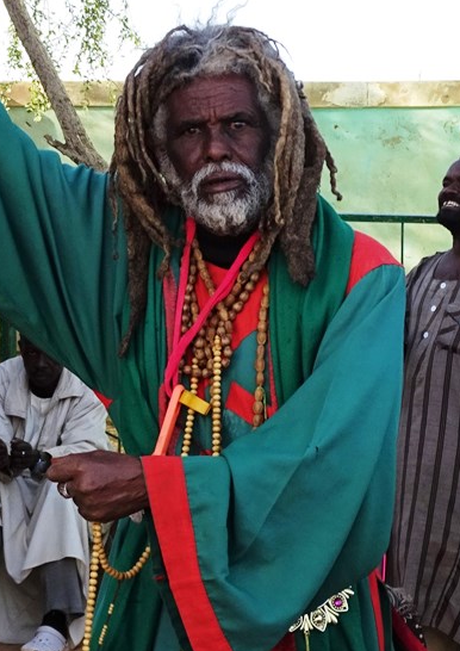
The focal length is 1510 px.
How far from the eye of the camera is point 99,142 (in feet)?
45.2

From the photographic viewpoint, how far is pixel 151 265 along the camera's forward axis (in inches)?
126

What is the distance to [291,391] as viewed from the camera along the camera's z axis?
3.03 meters

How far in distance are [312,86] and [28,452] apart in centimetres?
671

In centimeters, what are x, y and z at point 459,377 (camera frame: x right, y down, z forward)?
(101, 23, 675)

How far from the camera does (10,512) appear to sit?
8.07m

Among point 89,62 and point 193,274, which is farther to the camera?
point 89,62

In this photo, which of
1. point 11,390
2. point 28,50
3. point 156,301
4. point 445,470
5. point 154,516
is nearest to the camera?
point 154,516

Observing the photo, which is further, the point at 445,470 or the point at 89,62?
the point at 89,62

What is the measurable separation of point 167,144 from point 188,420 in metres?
0.59

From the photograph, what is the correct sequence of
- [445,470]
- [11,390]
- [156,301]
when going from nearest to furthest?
[156,301]
[445,470]
[11,390]

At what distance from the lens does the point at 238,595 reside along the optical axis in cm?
267

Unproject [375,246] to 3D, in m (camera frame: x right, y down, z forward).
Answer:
(0.30, -0.16, 3.09)

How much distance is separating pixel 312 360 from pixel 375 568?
43 centimetres

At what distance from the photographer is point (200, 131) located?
3151 millimetres

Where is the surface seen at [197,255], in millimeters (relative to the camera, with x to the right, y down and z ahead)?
(-69, -145, 3160)

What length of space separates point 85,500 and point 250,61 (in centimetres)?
103

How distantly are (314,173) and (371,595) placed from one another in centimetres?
88

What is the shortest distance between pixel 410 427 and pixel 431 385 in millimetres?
223

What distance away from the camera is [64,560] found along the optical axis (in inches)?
315

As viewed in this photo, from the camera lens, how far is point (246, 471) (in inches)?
107

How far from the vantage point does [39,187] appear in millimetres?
3212

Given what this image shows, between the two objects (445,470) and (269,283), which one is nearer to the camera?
(269,283)
